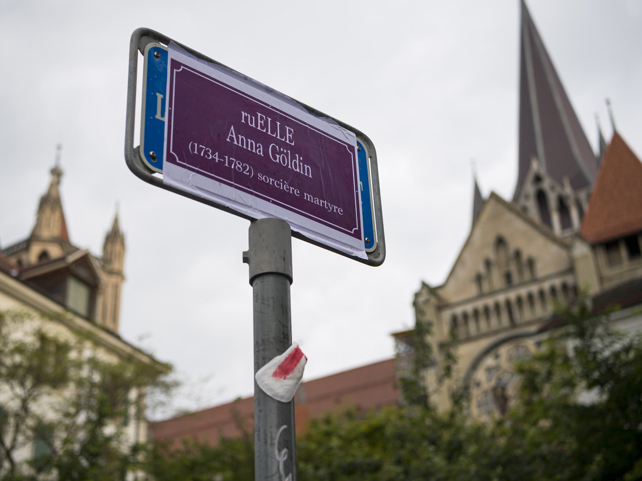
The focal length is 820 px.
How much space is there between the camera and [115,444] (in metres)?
20.9

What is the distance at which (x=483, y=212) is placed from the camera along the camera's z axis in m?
44.6

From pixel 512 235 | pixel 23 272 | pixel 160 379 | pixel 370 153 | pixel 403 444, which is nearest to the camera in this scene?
pixel 370 153

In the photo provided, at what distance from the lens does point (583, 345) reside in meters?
18.9

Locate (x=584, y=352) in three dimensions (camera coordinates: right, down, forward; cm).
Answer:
(599, 254, 1856)

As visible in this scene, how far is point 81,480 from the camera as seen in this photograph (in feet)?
57.6

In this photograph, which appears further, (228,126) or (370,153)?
(370,153)

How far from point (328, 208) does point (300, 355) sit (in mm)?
652

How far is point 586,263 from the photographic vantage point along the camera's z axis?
3945 centimetres

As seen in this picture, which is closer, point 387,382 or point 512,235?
point 512,235

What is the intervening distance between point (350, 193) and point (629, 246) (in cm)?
3986

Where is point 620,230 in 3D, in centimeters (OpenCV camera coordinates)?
(1467, -50, 3996)

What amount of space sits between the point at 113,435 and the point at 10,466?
329cm

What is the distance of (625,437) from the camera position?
1657cm

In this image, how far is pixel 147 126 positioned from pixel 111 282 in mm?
43959

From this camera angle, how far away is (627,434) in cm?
1657

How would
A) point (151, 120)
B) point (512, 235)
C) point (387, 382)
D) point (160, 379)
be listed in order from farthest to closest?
1. point (387, 382)
2. point (512, 235)
3. point (160, 379)
4. point (151, 120)

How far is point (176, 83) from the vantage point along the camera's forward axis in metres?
2.61

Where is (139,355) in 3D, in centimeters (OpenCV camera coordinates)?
(-657, 417, 2950)

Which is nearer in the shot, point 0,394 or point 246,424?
point 0,394

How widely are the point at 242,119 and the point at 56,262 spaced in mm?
28423

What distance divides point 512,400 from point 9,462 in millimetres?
23394

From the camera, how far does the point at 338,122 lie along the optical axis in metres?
3.03
